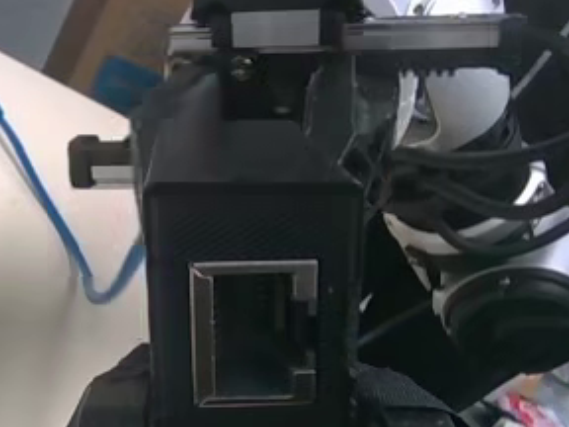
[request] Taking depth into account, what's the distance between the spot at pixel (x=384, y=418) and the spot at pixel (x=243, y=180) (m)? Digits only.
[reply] 0.027
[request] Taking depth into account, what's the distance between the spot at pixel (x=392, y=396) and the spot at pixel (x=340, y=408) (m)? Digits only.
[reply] 0.007
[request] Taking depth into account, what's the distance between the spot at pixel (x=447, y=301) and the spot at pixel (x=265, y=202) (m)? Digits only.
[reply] 0.315
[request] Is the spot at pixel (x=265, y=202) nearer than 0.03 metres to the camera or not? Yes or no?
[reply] no
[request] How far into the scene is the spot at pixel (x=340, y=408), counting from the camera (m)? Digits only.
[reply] 0.077
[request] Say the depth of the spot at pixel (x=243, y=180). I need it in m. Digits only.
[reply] 0.076
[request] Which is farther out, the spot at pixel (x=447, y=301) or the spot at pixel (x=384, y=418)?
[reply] spot at pixel (x=447, y=301)
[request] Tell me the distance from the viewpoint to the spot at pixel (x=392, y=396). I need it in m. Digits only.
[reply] 0.081
